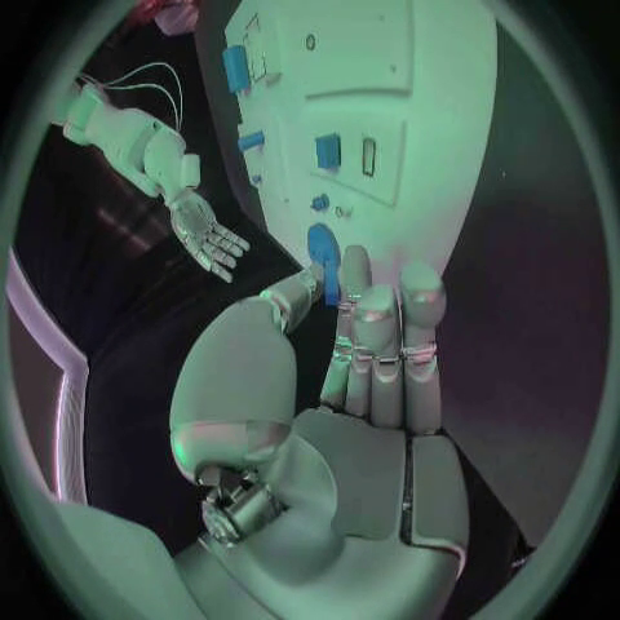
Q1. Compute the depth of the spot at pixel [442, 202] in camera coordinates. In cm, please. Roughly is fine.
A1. 9 centimeters

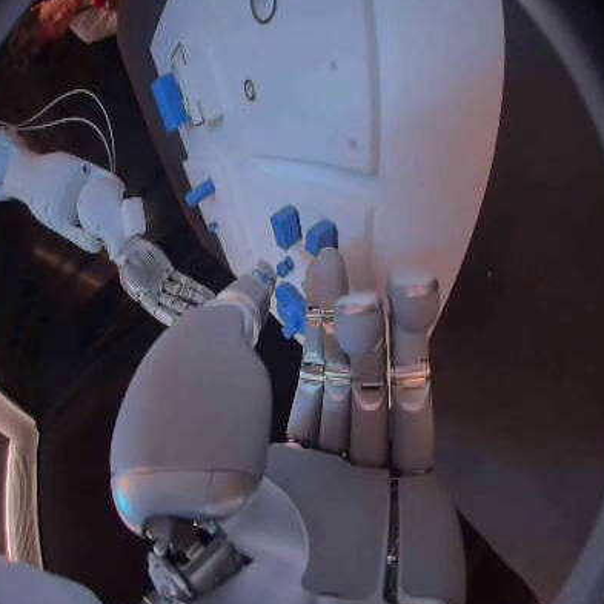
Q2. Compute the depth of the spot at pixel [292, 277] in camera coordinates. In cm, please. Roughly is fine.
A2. 23 centimeters

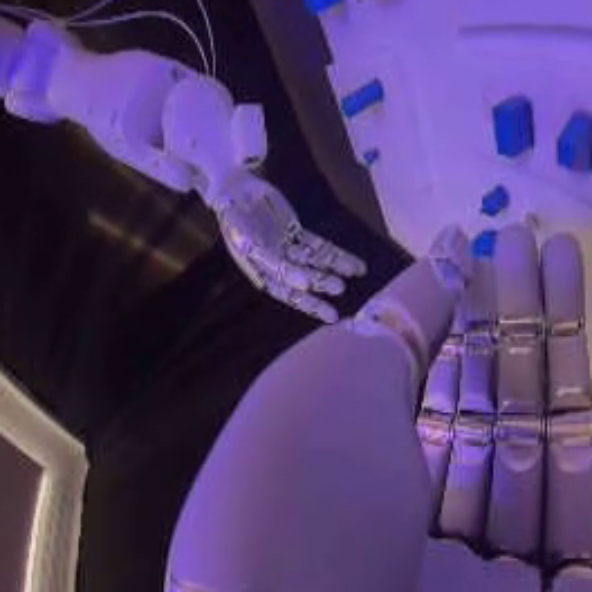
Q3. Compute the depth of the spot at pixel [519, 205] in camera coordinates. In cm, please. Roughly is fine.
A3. 15 centimeters

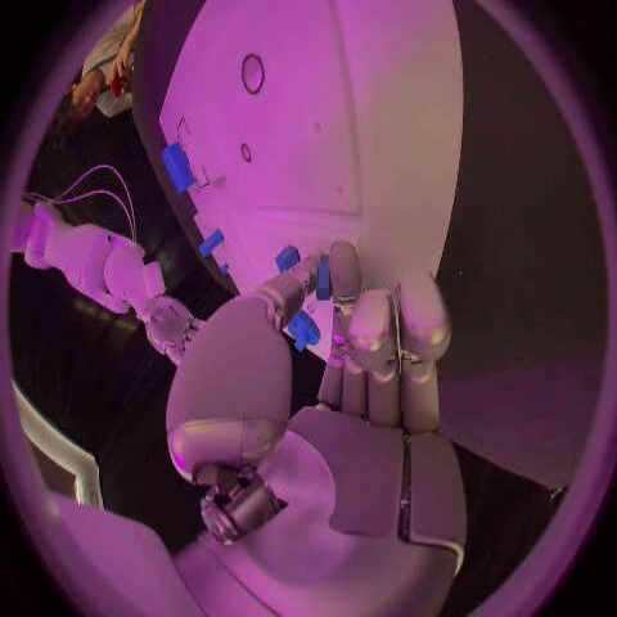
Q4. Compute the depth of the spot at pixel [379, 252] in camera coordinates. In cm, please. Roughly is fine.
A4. 11 centimeters

